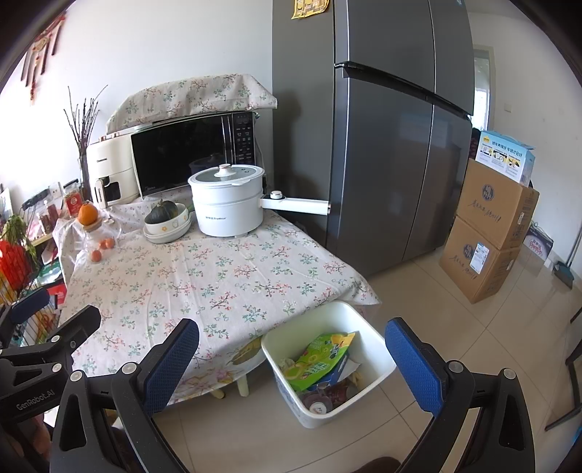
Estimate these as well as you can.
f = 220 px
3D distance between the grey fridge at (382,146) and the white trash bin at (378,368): 24 inches
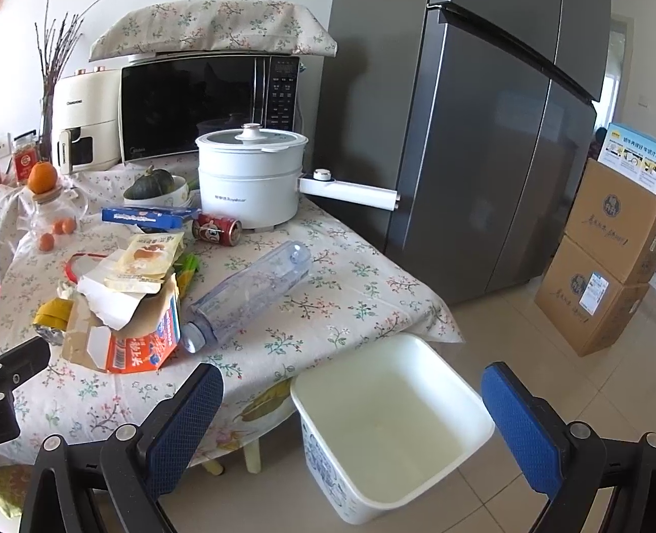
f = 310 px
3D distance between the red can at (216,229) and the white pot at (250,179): 4 inches
